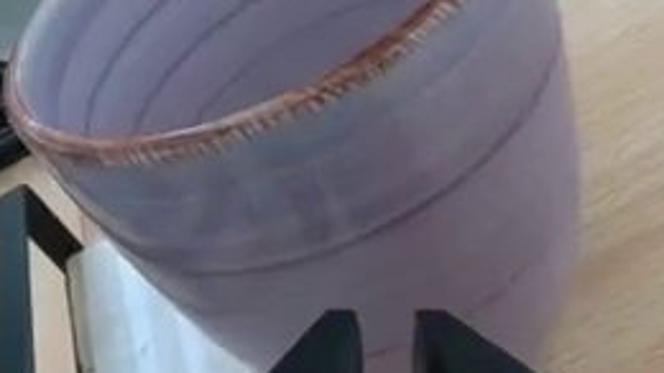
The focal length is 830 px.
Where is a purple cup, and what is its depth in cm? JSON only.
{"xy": [292, 108], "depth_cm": 10.6}
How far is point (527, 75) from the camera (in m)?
0.129
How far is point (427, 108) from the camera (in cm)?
11.5
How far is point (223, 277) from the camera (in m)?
0.128
